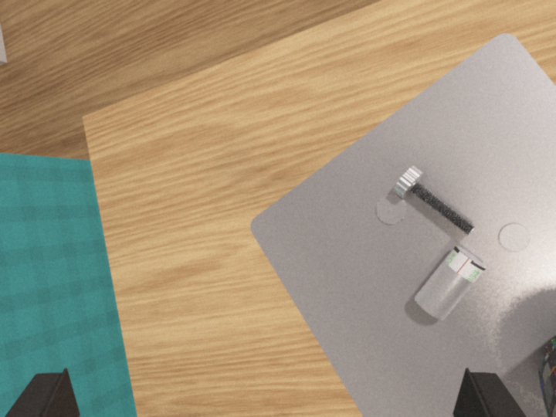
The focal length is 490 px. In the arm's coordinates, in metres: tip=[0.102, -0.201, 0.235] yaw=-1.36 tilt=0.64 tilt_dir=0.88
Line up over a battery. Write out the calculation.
Battery: at (449, 283)
Where the gripper would land if lowered straight down: (424, 255)
Gap right in the image ≈ 0.021 m
Gap up in the image ≈ -0.015 m
Image right, in the arm's axes = (cos(yaw), sin(yaw)) = (cos(-1.36), sin(-1.36)) = (0.209, -0.978)
Image up, in the arm's axes = (-sin(yaw), cos(yaw)) = (0.978, 0.209)
Move = gap right · image right + gap up · image up = 0.021 · (0.209, -0.978) + (-0.015) · (0.978, 0.209) = (-0.010, -0.024) m
New position = tip + move = (0.102, -0.201) + (-0.010, -0.024) = (0.092, -0.225) m
Distance to move = √((-0.010)² + (-0.024)²) = 0.026 m
Lined up before the move (within 0.02 m)? 0.026 ≥ 0.02, so no
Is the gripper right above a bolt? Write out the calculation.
Bolt: at (429, 198)
Where the gripper would land if lowered straight down: (424, 255)
Gap right in the image ≈ 0.006 m
Gap up in the image ≈ 0.045 m
Image right, in the arm's axes = (cos(yaw), sin(yaw)) = (cos(-1.36), sin(-1.36)) = (0.209, -0.978)
Image up, in the arm's axes = (-sin(yaw), cos(yaw)) = (0.978, 0.209)
Move = gap right · image right + gap up · image up = 0.006 · (0.209, -0.978) + 0.045 · (0.978, 0.209) = (0.045, 0.004) m
New position = tip + move = (0.102, -0.201) + (0.045, 0.004) = (0.147, -0.197) m
Distance to move = √(0.045² + 0.004²) = 0.045 m
Lined up (within 0.02 m)? 0.045 ≥ 0.02, so no
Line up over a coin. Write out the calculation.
Coin: at (391, 209)
Where the gripper would land if lowered straight down: (424, 255)
Gap right in the image ≈ -0.026 m
Gap up in the image ≈ 0.036 m
Image right, in the arm's axes = (cos(yaw), sin(yaw)) = (cos(-1.36), sin(-1.36)) = (0.209, -0.978)
Image up, in the arm's axes = (-sin(yaw), cos(yaw)) = (0.978, 0.209)
Move = gap right · image right + gap up · image up = -0.026 · (0.209, -0.978) + 0.036 · (0.978, 0.209) = (0.030, 0.033) m
New position = tip + move = (0.102, -0.201) + (0.030, 0.033) = (0.132, -0.168) m
Distance to move = √(0.030² + 0.033²) = 0.045 m
Lined up before the move (within 0.02 m)? 0.045 ≥ 0.02, so no
